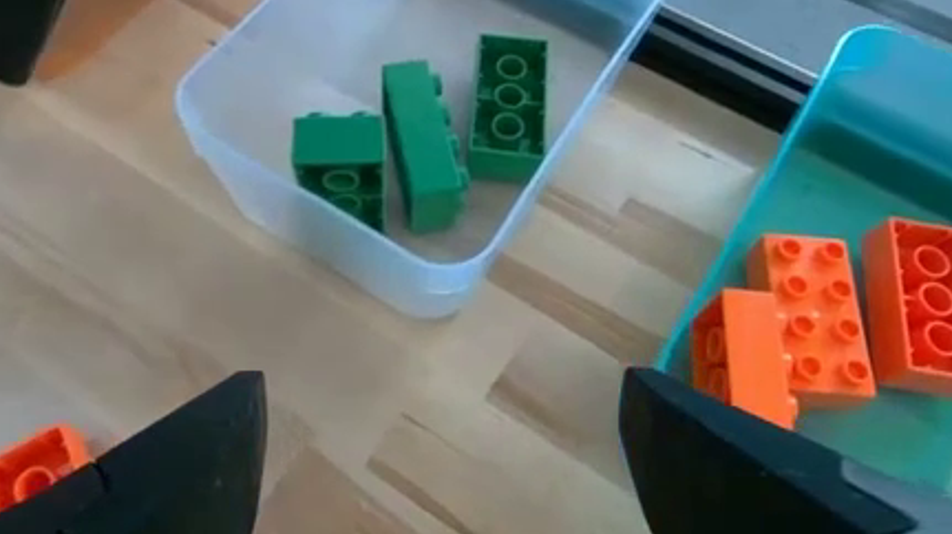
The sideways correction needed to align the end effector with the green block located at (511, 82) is 5 cm to the right.
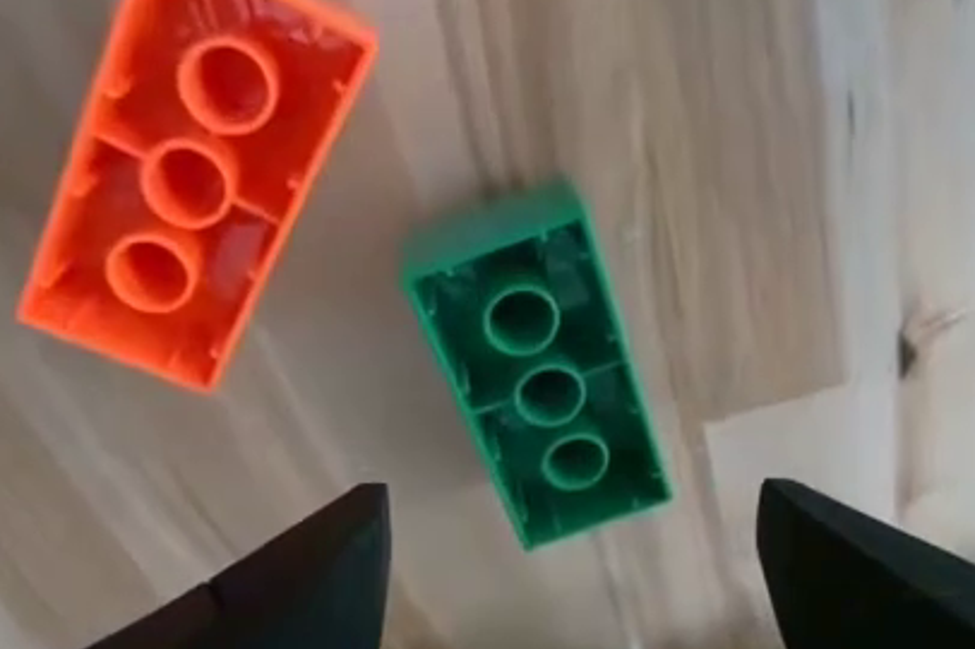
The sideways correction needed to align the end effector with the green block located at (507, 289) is 1 cm to the left.
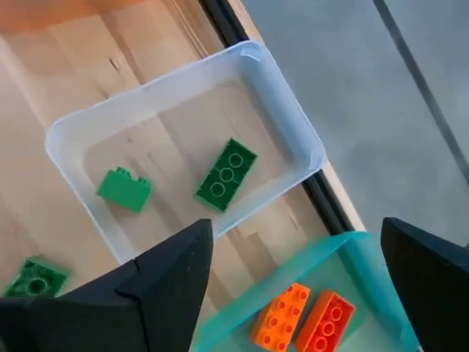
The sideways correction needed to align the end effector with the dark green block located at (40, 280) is 18 cm to the left.
